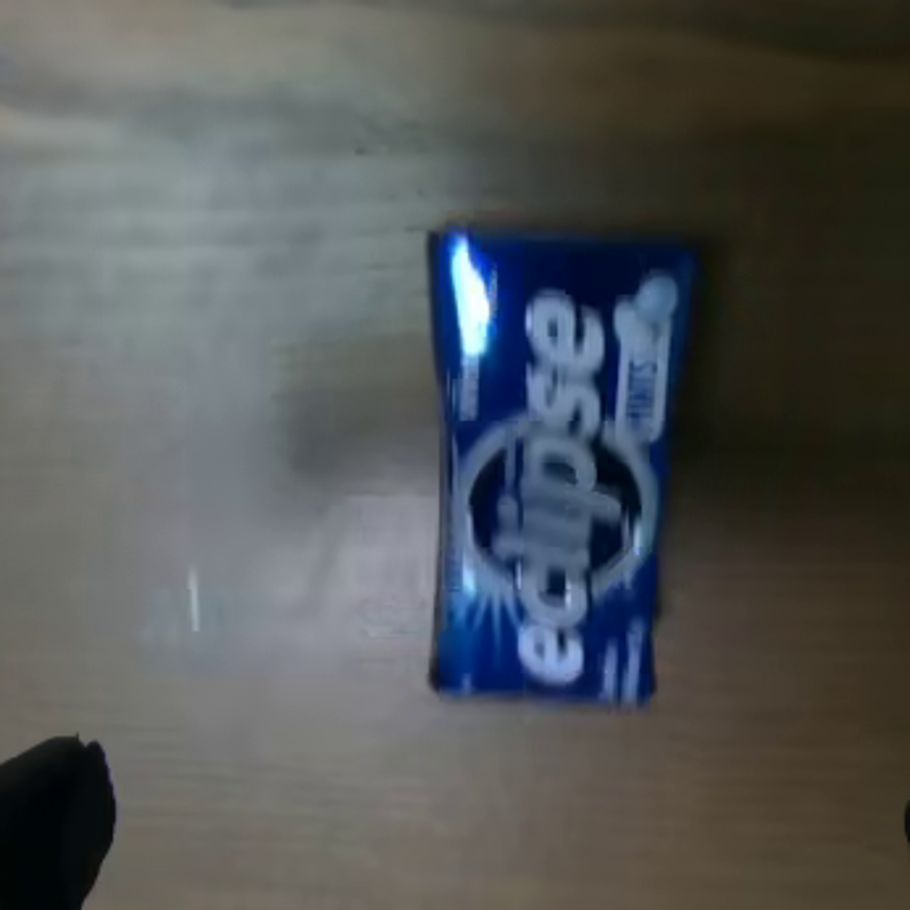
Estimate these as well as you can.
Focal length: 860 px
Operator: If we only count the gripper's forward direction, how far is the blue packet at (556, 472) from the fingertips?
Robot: 4.0 cm
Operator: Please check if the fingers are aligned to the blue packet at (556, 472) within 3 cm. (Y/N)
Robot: Y
